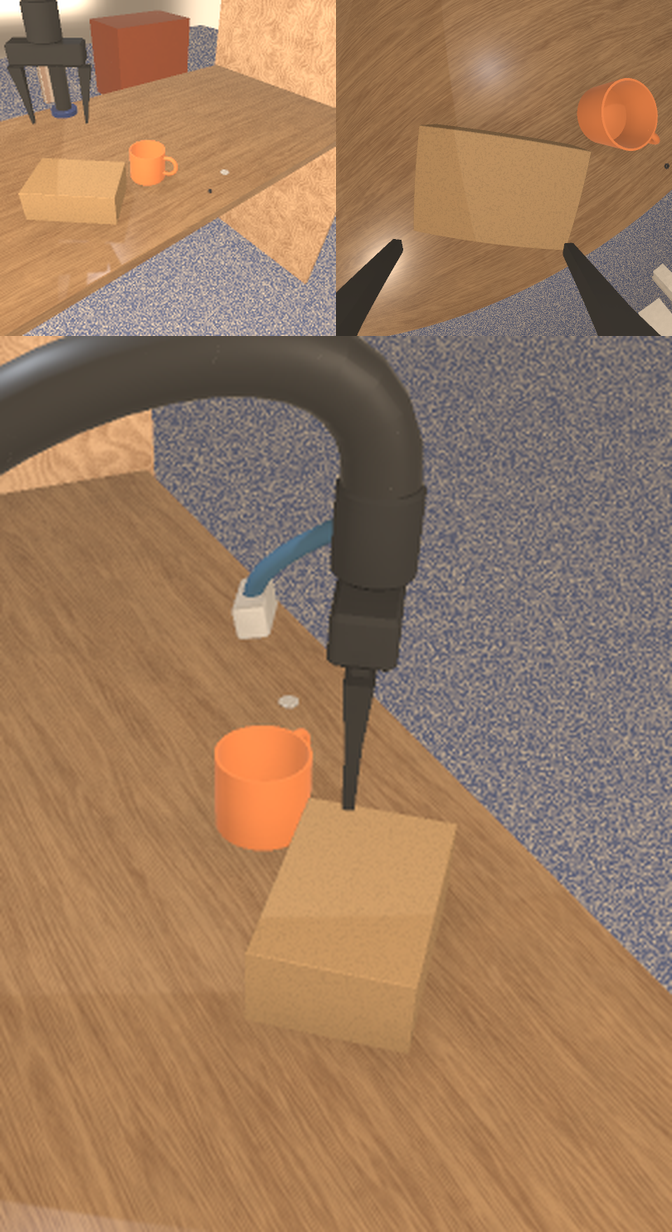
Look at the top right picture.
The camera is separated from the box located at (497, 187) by 249 millimeters.
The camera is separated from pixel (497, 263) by 358 millimeters.
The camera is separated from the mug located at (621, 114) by 308 millimeters.
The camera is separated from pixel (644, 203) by 348 millimeters.
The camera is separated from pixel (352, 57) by 271 millimeters.
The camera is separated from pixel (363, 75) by 280 millimeters.
